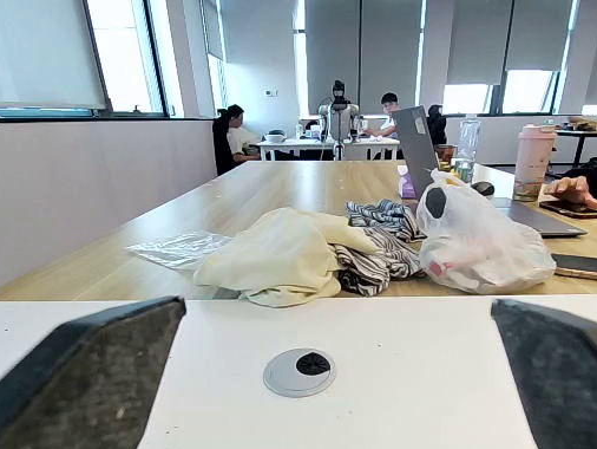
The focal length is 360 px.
If you measured from the camera, would the spot at pixel (303, 175) or the spot at pixel (317, 295) be closer? Answer in a sentence. The spot at pixel (317, 295) is in front.
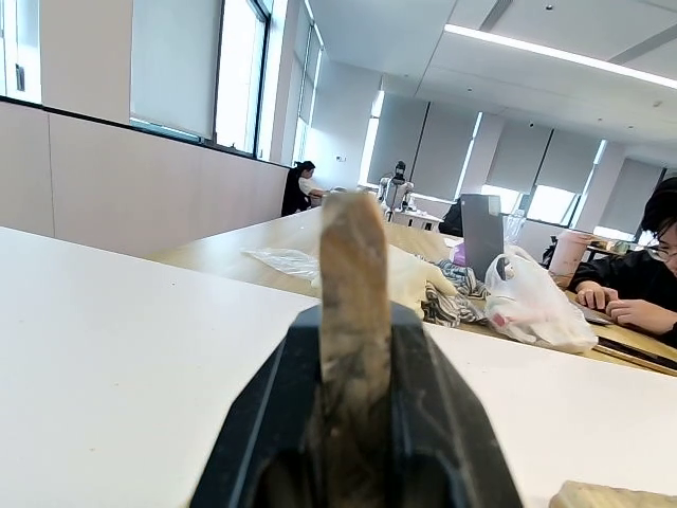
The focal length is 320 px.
If you measured from the camera, would the spot at pixel (241, 254) or the spot at pixel (13, 466) be closer? Answer in a sentence. The spot at pixel (13, 466) is in front.
